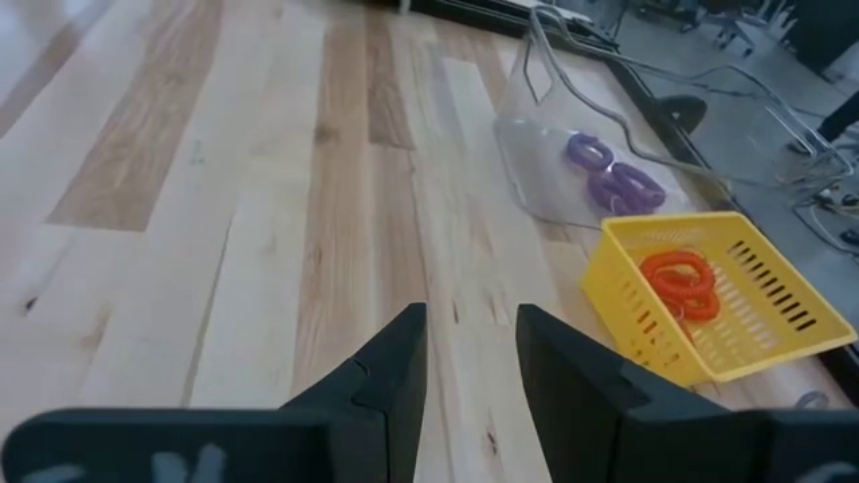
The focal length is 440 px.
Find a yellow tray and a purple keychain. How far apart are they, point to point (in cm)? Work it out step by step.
Yellow tray: pixel (776, 326), depth: about 31.7 cm
Purple keychain: pixel (624, 189), depth: about 41.7 cm
Difference across the image: about 13.1 cm
Depth difference = 41.7 - 31.7 = 10.0 cm
Total distance = sqrt(difference across the image^2 + depth difference^2) = sqrt(13.1^2 + 10.0^2) = 16.5 cm
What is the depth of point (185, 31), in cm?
38.2
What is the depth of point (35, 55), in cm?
30.8
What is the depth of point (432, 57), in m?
0.489
